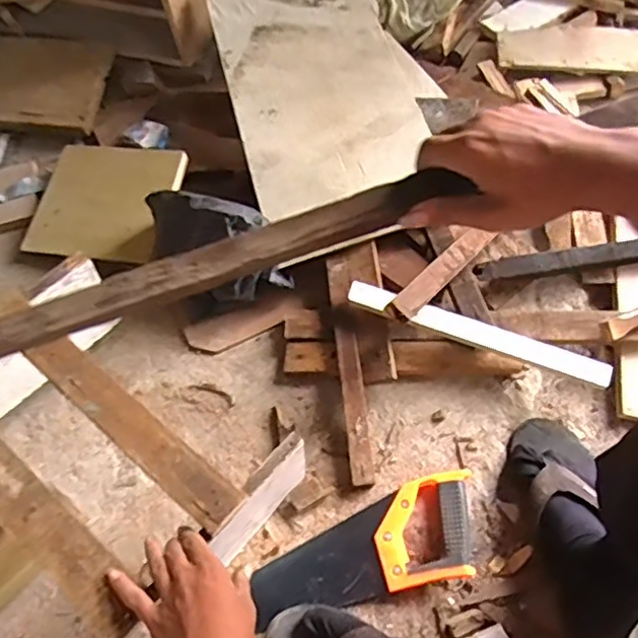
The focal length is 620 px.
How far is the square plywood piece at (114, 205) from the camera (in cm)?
96.0
